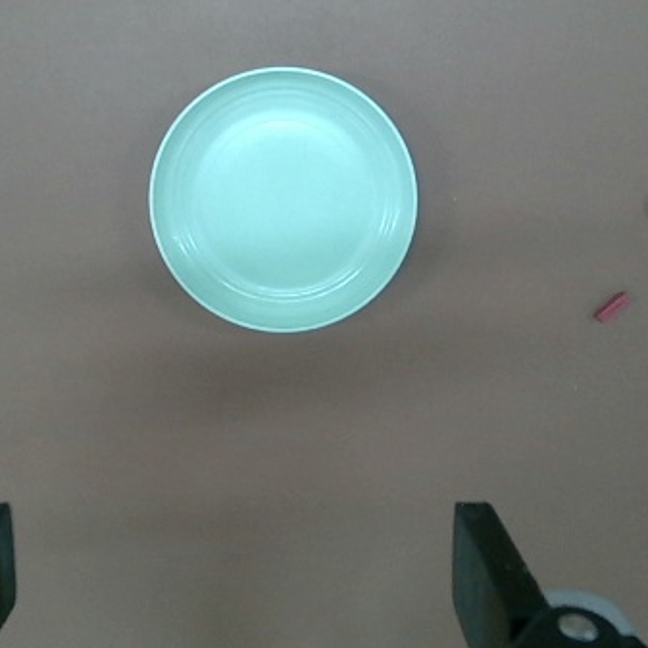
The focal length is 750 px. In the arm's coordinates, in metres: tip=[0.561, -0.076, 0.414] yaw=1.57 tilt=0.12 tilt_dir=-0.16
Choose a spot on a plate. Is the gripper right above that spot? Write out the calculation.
Plate: at (283, 189)
Going straight down, the gripper lands at: (279, 205)
Error right in the picture ≈ 0.004 m
Error up in the picture ≈ 0.013 m
Picture right, in the arm's axes = (cos(yaw), sin(yaw)) = (cos(1.57), sin(1.57)) = (0.001, 1.000)
Picture up, in the arm's axes = (-sin(yaw), cos(yaw)) = (-1.000, 0.001)
Move = error right · picture right + error up · picture up = 0.004 · (0.001, 1.000) + 0.013 · (-1.000, 0.001) = (-0.013, 0.004) m
Goal = tip + move = (0.561, -0.076) + (-0.013, 0.004) = (0.548, -0.072) m
Length of the move = √((-0.013)² + 0.004²) = 0.014 m
Lined up (within 0.02 m)? 0.014 < 0.02, so yes
